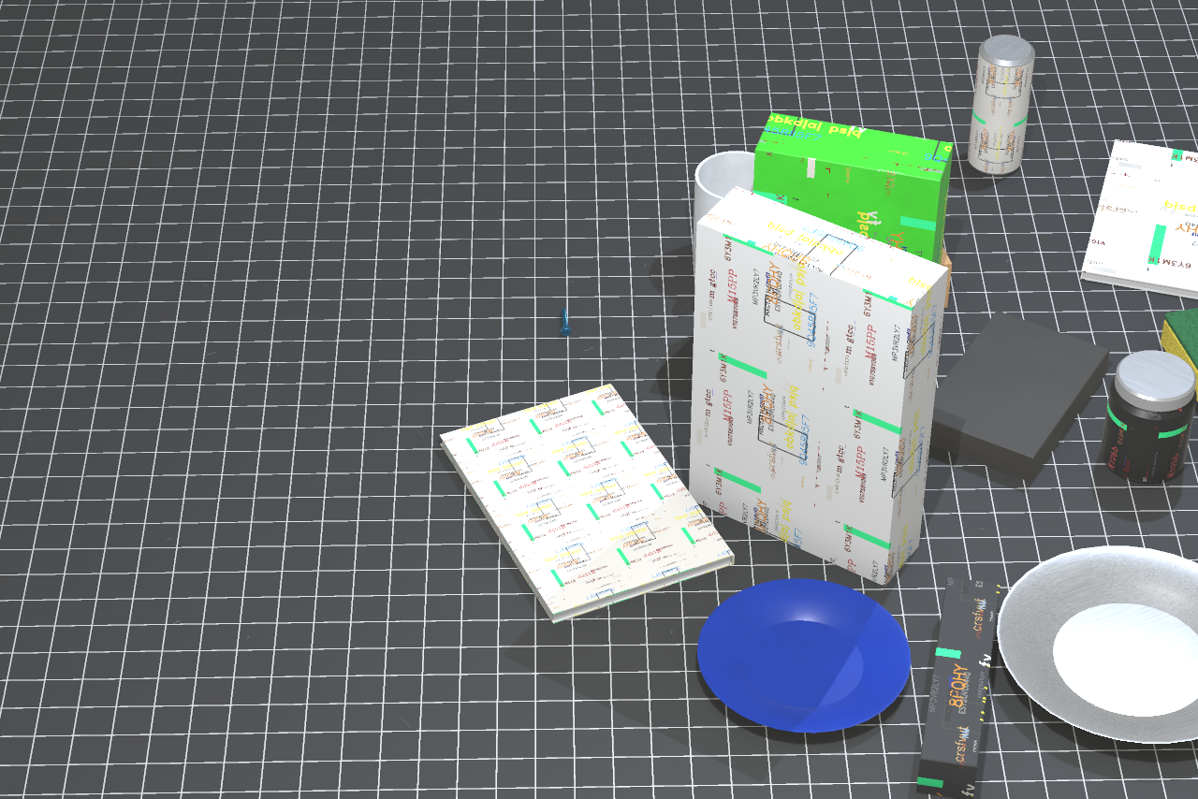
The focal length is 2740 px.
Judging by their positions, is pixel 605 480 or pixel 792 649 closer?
pixel 792 649

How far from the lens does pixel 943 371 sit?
245.4cm

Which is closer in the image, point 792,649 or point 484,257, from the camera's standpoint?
point 792,649

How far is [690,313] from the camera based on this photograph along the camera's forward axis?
8.255ft

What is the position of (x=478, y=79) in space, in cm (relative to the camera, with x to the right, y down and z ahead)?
(-12.3, -32.8, 280.4)

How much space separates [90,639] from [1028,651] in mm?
750

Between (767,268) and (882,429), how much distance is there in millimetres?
157

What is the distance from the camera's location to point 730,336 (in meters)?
2.184

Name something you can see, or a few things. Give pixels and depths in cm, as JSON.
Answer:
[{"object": "jar", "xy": [1149, 415], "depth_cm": 229.0}, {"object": "plate", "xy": [1108, 641], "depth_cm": 219.4}]

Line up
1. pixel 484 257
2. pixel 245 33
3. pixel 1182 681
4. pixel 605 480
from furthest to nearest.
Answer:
1. pixel 245 33
2. pixel 484 257
3. pixel 605 480
4. pixel 1182 681

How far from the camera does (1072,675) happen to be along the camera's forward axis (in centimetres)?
216.5

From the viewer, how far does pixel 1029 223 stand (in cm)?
262.1

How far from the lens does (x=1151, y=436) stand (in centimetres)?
230.2

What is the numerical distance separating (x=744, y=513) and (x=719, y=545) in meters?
0.044

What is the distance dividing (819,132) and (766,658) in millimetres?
483

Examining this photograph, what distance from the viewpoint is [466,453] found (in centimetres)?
235.4

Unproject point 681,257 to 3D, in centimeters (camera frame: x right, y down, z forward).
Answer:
(7.8, -13.4, 258.0)

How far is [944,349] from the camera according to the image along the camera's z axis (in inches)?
97.54
